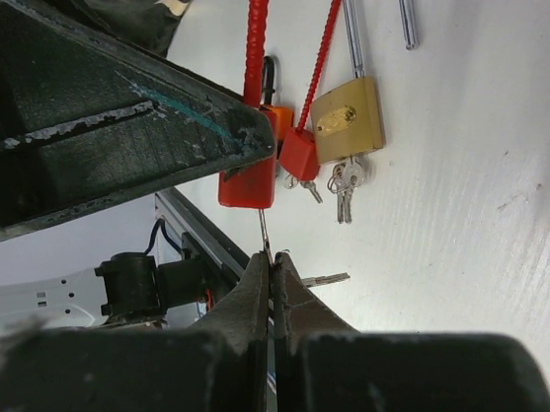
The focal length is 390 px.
In this image, the spot at 39,309 is behind the spot at 335,264 by roughly eleven centimetres.
Between the spot at 277,260 and the spot at 529,157, the object deeper in the scene is the spot at 529,157.
Measured from the camera, the closer of the spot at 534,348 and the spot at 159,137 is the spot at 159,137.
distance from the spot at 534,348 to the spot at 55,60 is roughly twenty-two centimetres
The camera's distance to the spot at 55,60 comes out to ten centimetres.
Between the spot at 335,264 and the spot at 159,137, the distance is twenty-one centimetres.
